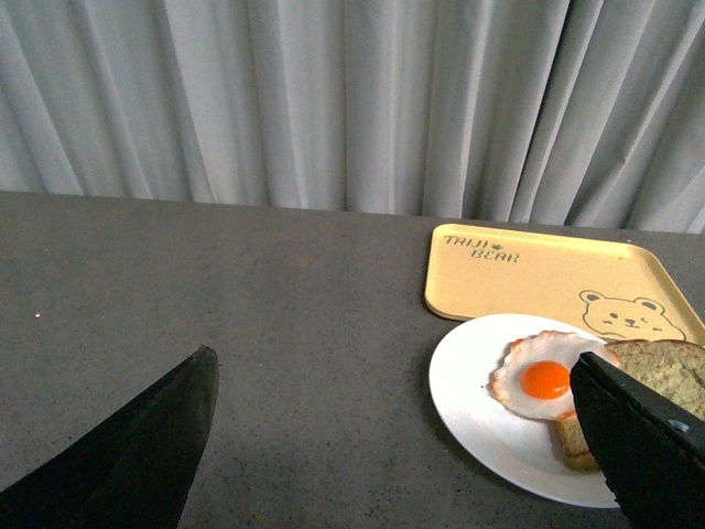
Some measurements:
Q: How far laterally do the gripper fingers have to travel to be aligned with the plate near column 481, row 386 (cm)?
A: right by 11.3 centimeters
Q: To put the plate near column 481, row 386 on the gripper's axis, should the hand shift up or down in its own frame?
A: down
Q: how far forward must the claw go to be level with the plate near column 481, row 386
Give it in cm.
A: 22.4 centimeters
